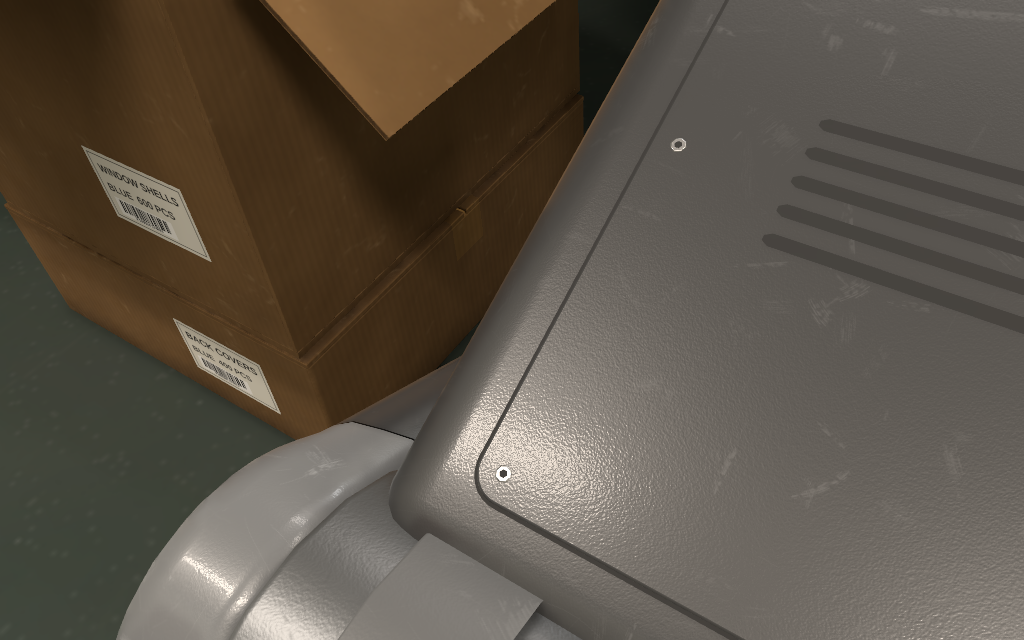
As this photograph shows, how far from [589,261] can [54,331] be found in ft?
3.199

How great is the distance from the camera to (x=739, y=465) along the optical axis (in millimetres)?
184

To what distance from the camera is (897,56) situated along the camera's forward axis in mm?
207

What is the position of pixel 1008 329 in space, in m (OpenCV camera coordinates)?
(0.101, 0.002, 0.177)

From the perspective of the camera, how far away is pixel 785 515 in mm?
177

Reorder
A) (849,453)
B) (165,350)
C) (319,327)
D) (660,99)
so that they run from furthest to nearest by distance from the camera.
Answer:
1. (165,350)
2. (319,327)
3. (660,99)
4. (849,453)

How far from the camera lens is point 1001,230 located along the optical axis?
0.185m

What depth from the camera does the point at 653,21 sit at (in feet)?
0.784

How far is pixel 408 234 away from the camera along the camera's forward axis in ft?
2.655

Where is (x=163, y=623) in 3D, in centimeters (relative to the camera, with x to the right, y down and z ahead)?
(-8.3, 7.2, 20.7)

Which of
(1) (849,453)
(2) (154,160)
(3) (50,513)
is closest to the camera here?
(1) (849,453)

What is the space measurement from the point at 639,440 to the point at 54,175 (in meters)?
0.759

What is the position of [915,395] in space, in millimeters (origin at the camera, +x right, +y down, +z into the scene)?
(82, 15, 178)

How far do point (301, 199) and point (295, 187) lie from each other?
0.043 ft

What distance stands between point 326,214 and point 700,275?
541 millimetres

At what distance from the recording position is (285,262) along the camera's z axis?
26.82 inches

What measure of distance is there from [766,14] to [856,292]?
79 millimetres

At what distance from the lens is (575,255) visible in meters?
0.215

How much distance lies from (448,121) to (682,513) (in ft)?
2.159

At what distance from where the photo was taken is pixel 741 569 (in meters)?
0.176

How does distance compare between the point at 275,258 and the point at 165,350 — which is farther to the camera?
the point at 165,350

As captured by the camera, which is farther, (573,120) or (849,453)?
(573,120)

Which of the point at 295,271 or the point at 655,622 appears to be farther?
the point at 295,271
